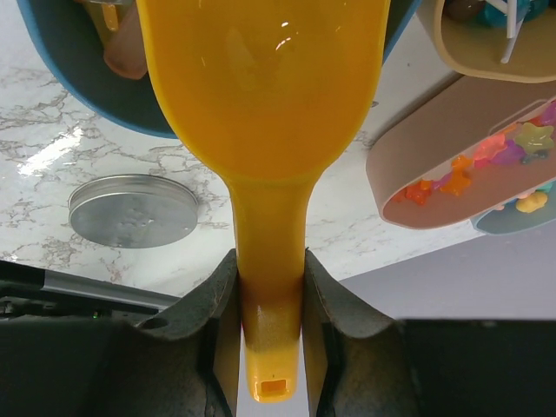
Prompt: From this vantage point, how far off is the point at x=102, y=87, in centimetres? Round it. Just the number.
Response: 11

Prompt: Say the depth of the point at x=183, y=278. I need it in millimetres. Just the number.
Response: 389

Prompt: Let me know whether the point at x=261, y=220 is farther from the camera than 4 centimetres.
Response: Yes

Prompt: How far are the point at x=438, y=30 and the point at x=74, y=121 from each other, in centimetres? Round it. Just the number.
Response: 16

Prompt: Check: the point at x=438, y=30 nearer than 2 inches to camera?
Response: No

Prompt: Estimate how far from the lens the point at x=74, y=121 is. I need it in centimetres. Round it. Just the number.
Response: 17

